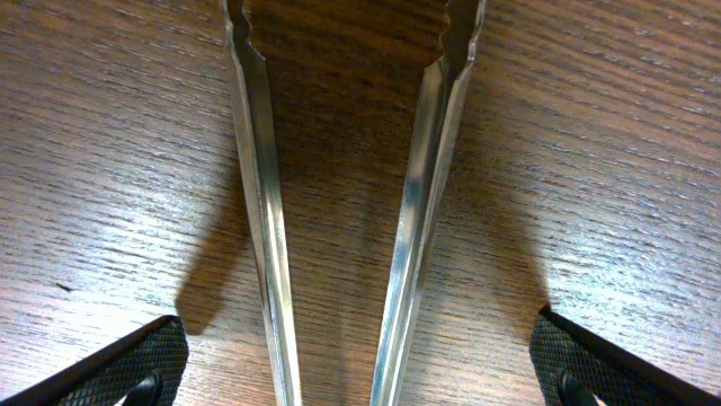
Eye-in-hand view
### How far into the scene is the surface at x=415, y=194, counting from the camera (inches)? Number only.
3.1

### what depth is the surface at x=673, y=333 at
I need it in inches. Number only.
3.8

### I'd like the distance from the camera to the surface at x=318, y=223. I need it in inches. Number only.
3.3

### So how far away from us is the surface at x=56, y=131 in this picture (inches)? Number only.
3.0

### Say the depth of the surface at x=549, y=232. I need it in inches. Number only.
3.3

### How far off is the surface at x=56, y=131 from the surface at x=331, y=336 (inches)? Number only.
3.1

### Find the depth of the surface at x=646, y=249. I need it in inches. Number only.
3.3

### What's the z-distance of the surface at x=331, y=336 from the camera (inches)? Number only.
3.9

